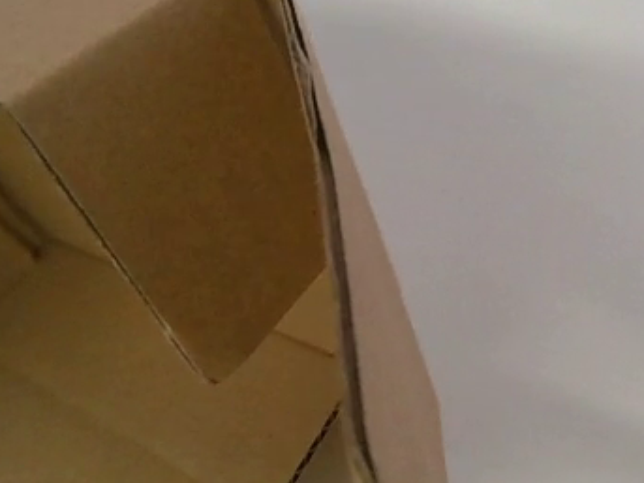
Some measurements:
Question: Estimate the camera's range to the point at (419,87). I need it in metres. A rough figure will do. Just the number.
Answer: 0.34

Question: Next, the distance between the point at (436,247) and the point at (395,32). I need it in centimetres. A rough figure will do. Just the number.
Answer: 12

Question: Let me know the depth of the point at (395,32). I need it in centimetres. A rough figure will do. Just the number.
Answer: 35

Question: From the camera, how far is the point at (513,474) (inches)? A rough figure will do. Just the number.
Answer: 10

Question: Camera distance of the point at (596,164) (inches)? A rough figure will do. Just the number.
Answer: 12

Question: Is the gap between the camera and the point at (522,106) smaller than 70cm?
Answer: Yes

